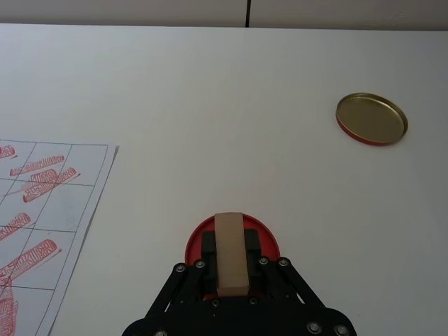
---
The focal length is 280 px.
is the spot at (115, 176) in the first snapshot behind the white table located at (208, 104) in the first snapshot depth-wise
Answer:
Nope
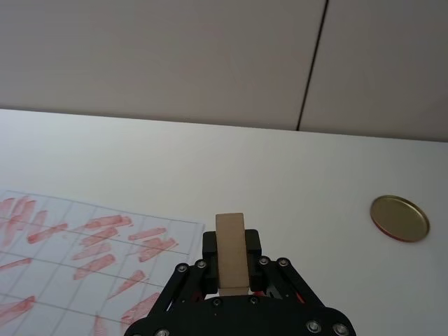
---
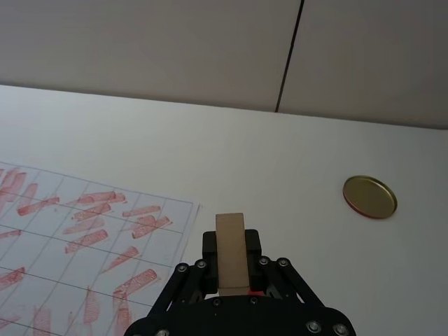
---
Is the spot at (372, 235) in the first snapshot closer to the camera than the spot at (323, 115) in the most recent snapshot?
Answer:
Yep
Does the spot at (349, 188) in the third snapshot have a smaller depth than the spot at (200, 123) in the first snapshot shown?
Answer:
Nope
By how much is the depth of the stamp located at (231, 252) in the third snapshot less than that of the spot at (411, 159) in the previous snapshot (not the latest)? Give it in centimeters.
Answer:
26.3 cm
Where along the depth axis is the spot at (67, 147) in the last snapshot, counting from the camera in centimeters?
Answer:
Approximately 37.1 cm
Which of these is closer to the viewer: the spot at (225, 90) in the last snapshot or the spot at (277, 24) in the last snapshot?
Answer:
The spot at (277, 24) in the last snapshot
